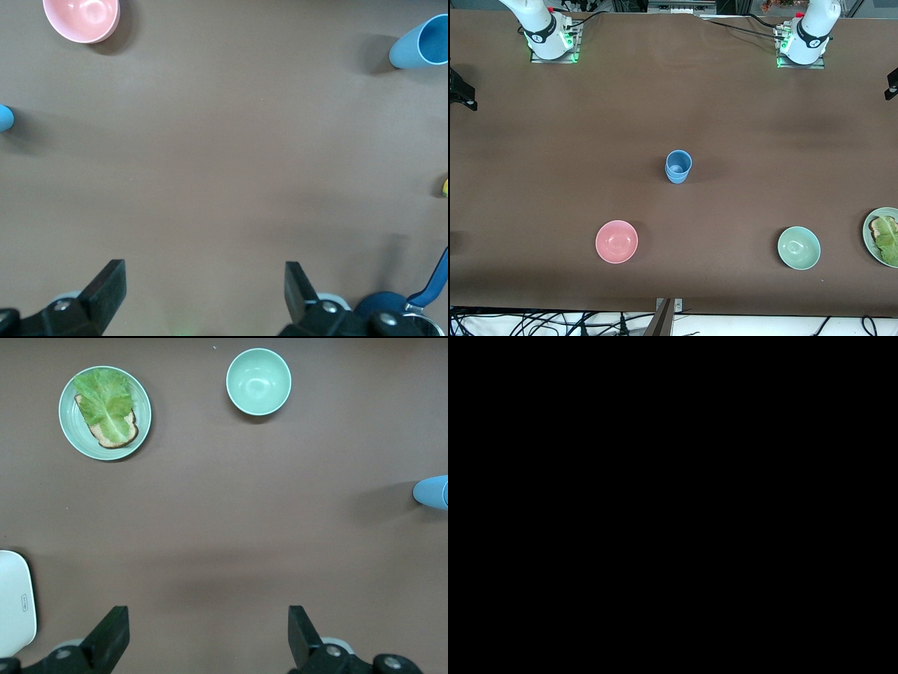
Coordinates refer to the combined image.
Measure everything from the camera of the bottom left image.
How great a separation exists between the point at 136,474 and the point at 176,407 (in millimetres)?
177

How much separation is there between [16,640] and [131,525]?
0.329m

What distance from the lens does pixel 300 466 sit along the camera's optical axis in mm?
625

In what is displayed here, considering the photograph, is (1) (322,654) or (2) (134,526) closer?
(1) (322,654)

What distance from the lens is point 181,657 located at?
0.664 meters

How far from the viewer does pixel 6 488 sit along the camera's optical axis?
0.617 m

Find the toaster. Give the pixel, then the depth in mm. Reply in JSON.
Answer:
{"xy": [14, 604], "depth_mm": 562}

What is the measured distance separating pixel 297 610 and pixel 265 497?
1.646 ft

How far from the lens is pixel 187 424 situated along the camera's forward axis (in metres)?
0.612

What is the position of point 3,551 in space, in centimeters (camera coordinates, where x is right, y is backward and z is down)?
(-50.0, -60.4, 9.5)

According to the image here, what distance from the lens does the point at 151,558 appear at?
0.640m

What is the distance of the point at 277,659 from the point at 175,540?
38.9cm

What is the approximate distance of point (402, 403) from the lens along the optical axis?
0.616 m

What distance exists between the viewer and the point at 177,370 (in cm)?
60.0

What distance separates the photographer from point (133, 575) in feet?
2.109

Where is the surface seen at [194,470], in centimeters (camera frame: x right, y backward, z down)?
(-7.2, -62.2, -8.8)

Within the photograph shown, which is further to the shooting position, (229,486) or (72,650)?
(229,486)

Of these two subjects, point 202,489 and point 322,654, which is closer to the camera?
point 322,654
